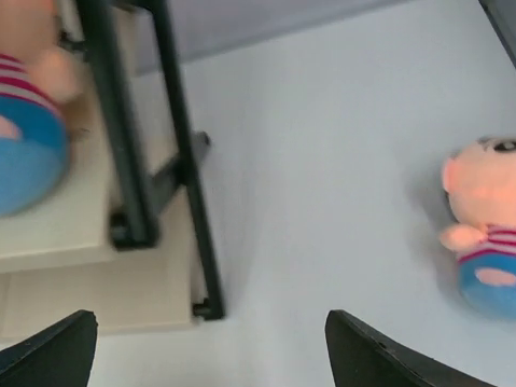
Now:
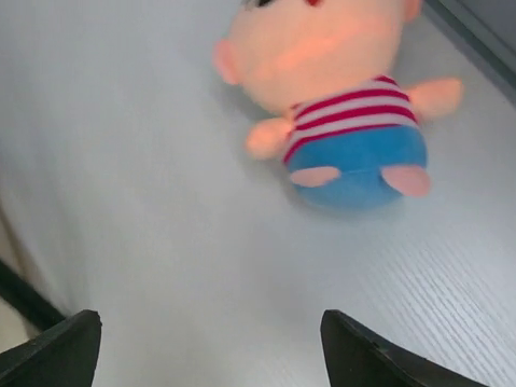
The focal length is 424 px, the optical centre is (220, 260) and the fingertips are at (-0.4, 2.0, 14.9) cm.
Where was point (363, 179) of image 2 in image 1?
out of view
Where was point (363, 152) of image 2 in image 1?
out of view
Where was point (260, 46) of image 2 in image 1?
[484, 176]
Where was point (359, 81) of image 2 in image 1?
out of view
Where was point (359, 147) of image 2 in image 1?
out of view
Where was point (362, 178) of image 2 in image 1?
out of view
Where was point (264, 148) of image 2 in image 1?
[462, 242]
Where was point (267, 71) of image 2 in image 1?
[483, 193]
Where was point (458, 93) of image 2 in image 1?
out of view
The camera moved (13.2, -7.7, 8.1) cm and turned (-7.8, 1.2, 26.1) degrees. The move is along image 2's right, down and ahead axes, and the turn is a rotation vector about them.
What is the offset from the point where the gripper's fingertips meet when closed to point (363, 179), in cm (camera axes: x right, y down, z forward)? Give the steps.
Match in image 1: out of view, so can't triangulate
Estimated depth ≈ 25.3 cm
Right of the camera = (x − centre x) × depth ÷ focal length = (363 − 220) × 25.3 ÷ 424 = 8.5 cm
Down from the camera = (y − centre y) × depth ÷ focal length = (179 − 260) × 25.3 ÷ 424 = -4.8 cm
From the fingertips = (right, down, depth) − fingertips = (8.5, -4.8, 25.3) − (-0.4, 2.0, 14.9) = (8.9, -6.8, 10.4) cm
If I closed now, would that point be between the fingertips? no
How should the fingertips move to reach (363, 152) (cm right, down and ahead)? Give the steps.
Match in image 1: out of view, so can't triangulate
Estimated depth ≈ 24.9 cm
Right of the camera = (x − centre x) × depth ÷ focal length = (363 − 220) × 24.9 ÷ 424 = 8.4 cm
Down from the camera = (y − centre y) × depth ÷ focal length = (152 − 260) × 24.9 ÷ 424 = -6.3 cm
From the fingertips = (right, down, depth) − fingertips = (8.4, -6.3, 24.9) − (-0.4, 2.0, 14.9) = (8.8, -8.3, 10.0) cm
If I closed now, would that point be between the fingertips? no
